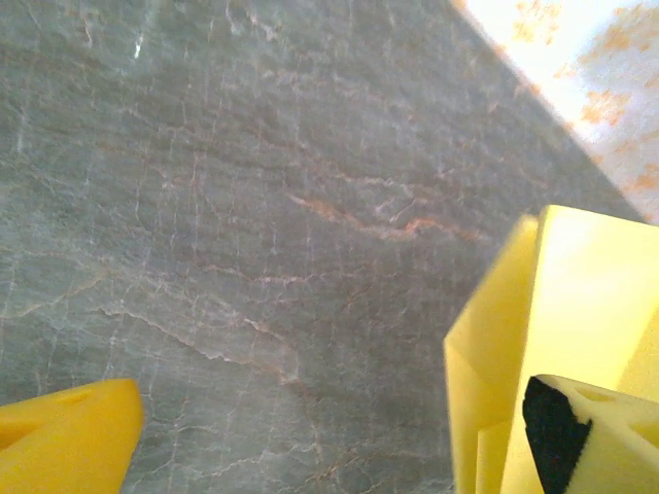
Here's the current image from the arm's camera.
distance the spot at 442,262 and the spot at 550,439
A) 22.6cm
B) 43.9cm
A
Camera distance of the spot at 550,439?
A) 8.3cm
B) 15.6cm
A
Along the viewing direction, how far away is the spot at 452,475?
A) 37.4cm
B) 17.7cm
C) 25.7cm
C
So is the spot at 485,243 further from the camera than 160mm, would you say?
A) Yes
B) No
A
